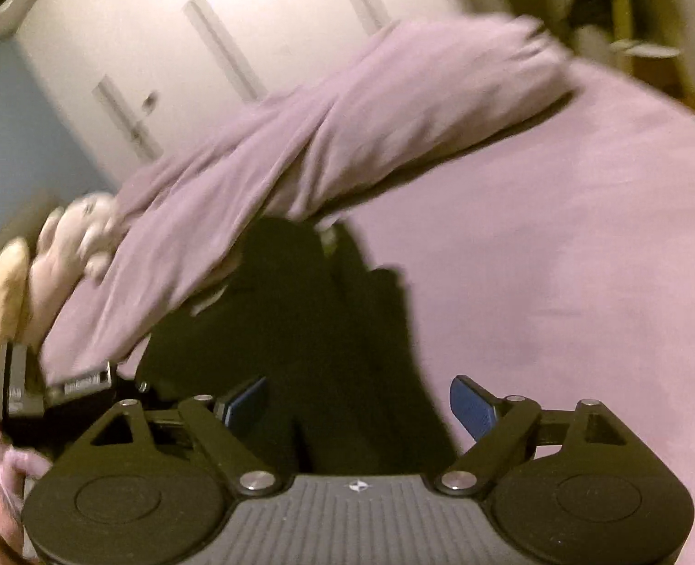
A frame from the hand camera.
What's the depth of point column 465, row 175 in this frame?
A) 22.5 in
B) 14.2 in
Answer: B
So how far away from us is point column 151, row 91 in this picture?
A) 123.8 in
B) 61.9 in
C) 247.6 in
D) 30.9 in
Answer: B
Tell me how far into the scene point column 250, row 462 sits, measured from the camera.
A) 2.4 in
B) 0.6 in
C) 0.3 in
D) 1.2 in
Answer: A
Next: point column 481, row 186 or point column 290, row 67, which is closer to the camera?
A) point column 481, row 186
B) point column 290, row 67
Answer: A
how far away is point column 151, row 91 from point column 250, row 462
A) 265.2 in
B) 458.4 in
C) 153.4 in
D) 88.8 in
Answer: D
Point column 461, row 36 is how far from the camera?
A) 6.7 in
B) 15.1 in
C) 10.0 in
Answer: B
What is the direct line distance between point column 290, row 67 and point column 120, row 110?
A) 23.8 in
B) 44.1 in
Answer: B
For this image, is point column 120, row 110 less than 140 in away from the camera?
A) No
B) Yes
Answer: B
